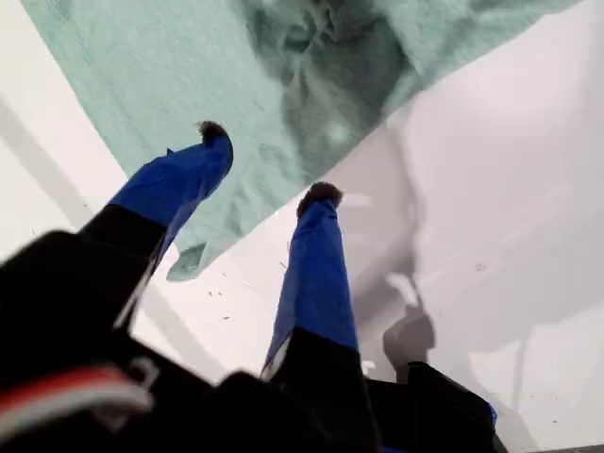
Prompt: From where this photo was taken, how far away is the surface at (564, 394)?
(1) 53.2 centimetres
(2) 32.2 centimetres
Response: 2

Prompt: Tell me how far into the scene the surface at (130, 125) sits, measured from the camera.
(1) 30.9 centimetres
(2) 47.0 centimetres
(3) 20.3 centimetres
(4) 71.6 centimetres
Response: 1

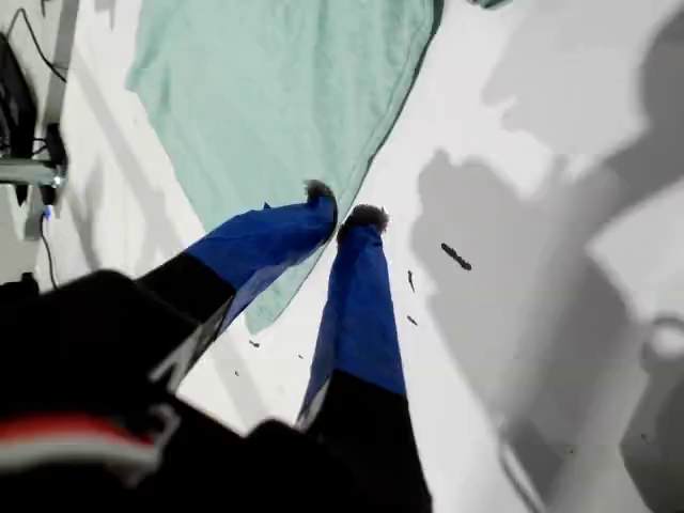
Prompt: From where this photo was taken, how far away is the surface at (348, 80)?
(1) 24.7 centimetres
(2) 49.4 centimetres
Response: 1

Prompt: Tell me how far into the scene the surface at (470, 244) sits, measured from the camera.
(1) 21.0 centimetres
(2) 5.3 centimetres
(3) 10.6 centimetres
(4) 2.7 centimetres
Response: 1

